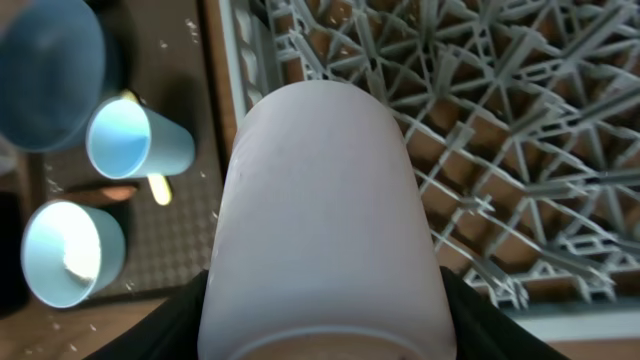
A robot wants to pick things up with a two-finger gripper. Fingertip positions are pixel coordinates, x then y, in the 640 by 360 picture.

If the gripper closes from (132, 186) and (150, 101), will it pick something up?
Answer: Yes

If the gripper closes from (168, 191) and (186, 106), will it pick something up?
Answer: No

